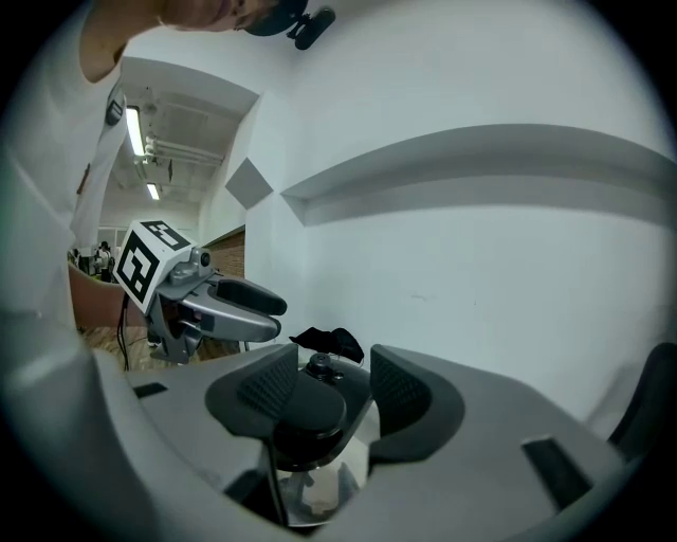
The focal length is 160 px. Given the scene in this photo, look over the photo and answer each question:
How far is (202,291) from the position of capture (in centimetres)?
13.2

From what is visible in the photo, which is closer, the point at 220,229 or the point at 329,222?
the point at 329,222

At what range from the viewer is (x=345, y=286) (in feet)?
2.21

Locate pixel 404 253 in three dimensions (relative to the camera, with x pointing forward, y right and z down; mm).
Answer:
(514, 226, -47)

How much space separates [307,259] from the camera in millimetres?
831

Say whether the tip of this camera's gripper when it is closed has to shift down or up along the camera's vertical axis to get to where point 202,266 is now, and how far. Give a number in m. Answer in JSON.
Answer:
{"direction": "up", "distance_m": 0.055}

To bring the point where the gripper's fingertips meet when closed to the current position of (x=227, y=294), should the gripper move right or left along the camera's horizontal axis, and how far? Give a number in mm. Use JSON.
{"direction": "left", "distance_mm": 135}

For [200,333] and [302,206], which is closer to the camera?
[200,333]

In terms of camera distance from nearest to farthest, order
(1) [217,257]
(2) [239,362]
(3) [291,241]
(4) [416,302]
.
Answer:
(2) [239,362]
(4) [416,302]
(3) [291,241]
(1) [217,257]

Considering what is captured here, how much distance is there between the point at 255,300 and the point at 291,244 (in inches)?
24.99

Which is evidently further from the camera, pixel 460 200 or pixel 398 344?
pixel 398 344

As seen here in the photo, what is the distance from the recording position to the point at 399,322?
1.727ft

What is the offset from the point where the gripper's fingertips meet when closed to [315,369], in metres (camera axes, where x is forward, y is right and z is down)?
(0.079, -0.021, 0.080)

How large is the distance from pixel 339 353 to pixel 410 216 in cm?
58.0

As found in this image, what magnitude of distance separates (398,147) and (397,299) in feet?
1.56

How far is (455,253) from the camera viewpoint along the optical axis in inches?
16.22

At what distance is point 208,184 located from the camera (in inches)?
115.97

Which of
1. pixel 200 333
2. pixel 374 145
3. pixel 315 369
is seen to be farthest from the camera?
pixel 374 145

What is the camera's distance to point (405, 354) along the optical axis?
7.5 cm

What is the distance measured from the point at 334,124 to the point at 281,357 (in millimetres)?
713

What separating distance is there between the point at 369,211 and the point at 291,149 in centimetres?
49.3

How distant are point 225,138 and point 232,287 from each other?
297.4 cm

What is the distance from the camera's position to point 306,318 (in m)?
0.85

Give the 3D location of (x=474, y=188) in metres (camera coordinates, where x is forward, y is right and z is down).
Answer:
(0.359, 0.405, -0.233)

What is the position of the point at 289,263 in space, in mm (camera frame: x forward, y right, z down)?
(792, -245, -23)

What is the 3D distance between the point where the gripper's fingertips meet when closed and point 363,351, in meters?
0.60

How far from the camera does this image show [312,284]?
808 mm
